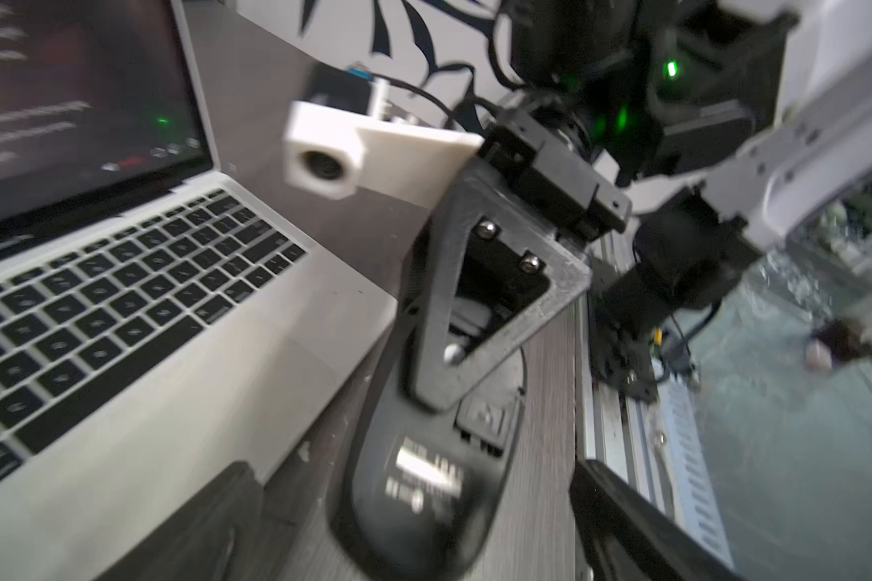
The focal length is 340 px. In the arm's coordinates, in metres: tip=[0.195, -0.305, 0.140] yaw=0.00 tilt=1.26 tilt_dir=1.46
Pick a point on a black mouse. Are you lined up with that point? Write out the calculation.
Black mouse: at (431, 471)
Going straight down, the gripper lands at: (405, 485)
Gap right in the image ≈ 0.008 m
Gap up in the image ≈ 0.004 m
Image right, in the arm's axes = (cos(yaw), sin(yaw)) = (cos(0.00), sin(0.00)) = (1.000, 0.000)
Image up, in the arm's axes = (-sin(yaw), cos(yaw)) = (0.000, 1.000)
Move = gap right × image right + gap up × image up = 0.008 × (1.000, 0.000) + 0.004 × (0.000, 1.000) = (0.008, 0.004) m
New position = tip + move = (0.195, -0.305) + (0.008, 0.004) = (0.203, -0.301) m
Length of the move = √(0.008² + 0.004²) = 0.009 m
Lined up (within 0.02 m)? 0.009 < 0.02, so yes
